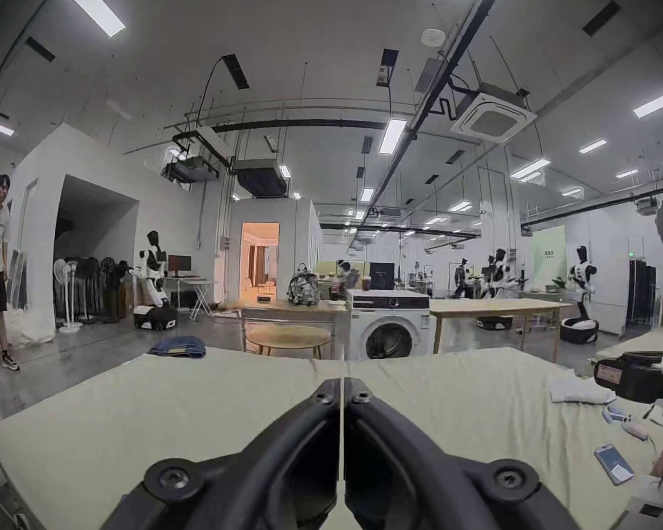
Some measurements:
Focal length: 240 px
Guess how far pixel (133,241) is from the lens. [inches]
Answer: 150.5 inches.
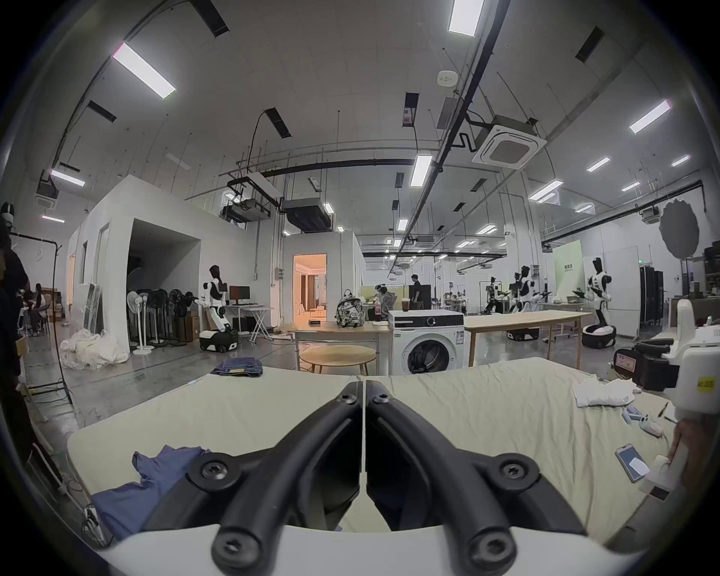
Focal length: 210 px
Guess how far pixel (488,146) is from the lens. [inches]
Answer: 97.9 inches.
